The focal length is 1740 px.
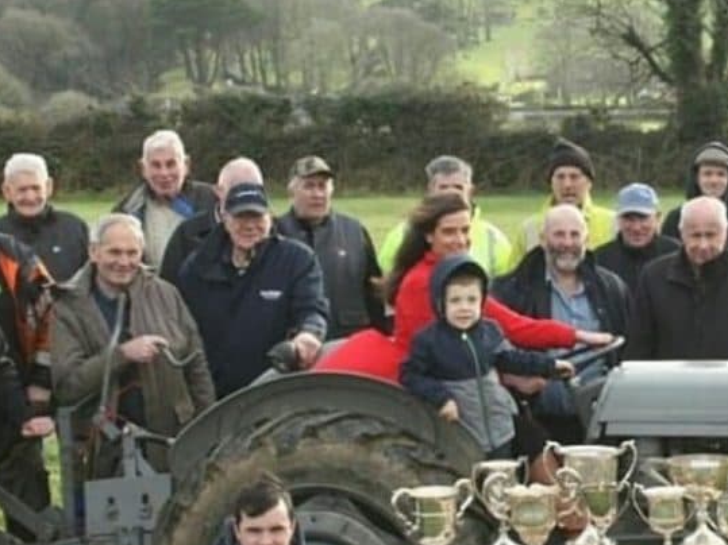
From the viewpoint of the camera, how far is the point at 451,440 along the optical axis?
5.00 meters

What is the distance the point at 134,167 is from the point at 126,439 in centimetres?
2236

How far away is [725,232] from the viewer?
5.82 metres

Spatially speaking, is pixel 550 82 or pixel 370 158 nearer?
pixel 370 158

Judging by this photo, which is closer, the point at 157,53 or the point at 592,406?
the point at 592,406

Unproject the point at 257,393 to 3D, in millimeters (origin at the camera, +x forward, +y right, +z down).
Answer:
(5144, -314, 356)

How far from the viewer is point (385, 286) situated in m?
5.41

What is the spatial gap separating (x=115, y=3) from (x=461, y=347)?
123 ft

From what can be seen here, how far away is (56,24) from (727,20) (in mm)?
17291

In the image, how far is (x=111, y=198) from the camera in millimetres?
26870

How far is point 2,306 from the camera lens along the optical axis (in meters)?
6.48

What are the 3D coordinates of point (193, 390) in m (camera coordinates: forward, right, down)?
(5.86, -0.57, 0.40)

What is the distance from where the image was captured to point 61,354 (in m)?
5.75

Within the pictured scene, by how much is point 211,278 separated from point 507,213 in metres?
17.5

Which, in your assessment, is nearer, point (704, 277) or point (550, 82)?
point (704, 277)

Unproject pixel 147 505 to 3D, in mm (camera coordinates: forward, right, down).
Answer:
(5388, -664, 717)

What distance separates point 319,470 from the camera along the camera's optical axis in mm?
4965

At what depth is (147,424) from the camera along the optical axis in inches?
229

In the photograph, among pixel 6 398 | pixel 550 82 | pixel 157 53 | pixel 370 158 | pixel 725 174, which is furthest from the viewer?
pixel 157 53

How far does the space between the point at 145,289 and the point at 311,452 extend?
1152 mm

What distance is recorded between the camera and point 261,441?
16.5ft

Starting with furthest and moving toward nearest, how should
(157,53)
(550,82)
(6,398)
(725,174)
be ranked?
(157,53)
(550,82)
(725,174)
(6,398)

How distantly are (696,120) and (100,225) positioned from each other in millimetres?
22731
